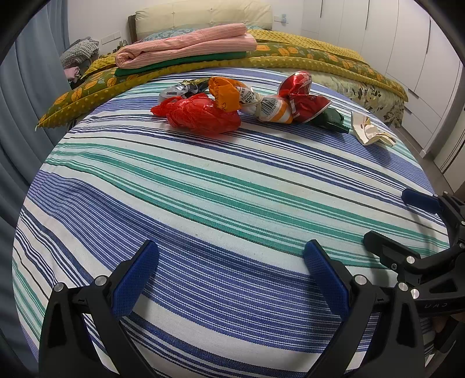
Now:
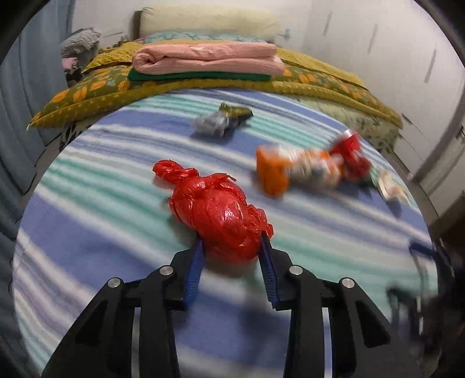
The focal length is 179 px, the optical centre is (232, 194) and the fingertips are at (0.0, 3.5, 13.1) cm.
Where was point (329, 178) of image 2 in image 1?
[279, 114]
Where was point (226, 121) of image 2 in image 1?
[185, 88]
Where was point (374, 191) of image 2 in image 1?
[350, 137]
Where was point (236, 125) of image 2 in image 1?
[197, 91]
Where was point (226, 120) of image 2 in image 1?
[185, 87]
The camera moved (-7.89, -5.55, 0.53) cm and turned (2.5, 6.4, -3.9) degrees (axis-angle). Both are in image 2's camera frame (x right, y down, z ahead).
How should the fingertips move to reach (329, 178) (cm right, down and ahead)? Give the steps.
In image 1: (279, 114)
Lens distortion: too large to triangulate
Estimated depth ≈ 17.3 cm
Right of the camera ≈ 10.5 cm
Down from the camera ≈ -1.7 cm
From the fingertips = (right, down, depth) − fingertips = (10.5, -1.7, 17.3) − (0.0, 3.5, 13.1) = (10.5, -5.2, 4.2) cm
Between the fingers? no
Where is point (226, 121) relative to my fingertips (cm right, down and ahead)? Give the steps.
In image 1: (185, 88)
Lens distortion: too large to triangulate
Estimated depth ≈ 20.3 cm
Right of the camera ≈ -0.7 cm
Down from the camera ≈ -8.9 cm
From the fingertips = (right, down, depth) − fingertips = (-0.7, -8.9, 20.3) − (0.0, 3.5, 13.1) = (-0.7, -12.4, 7.2) cm
Between the fingers? no
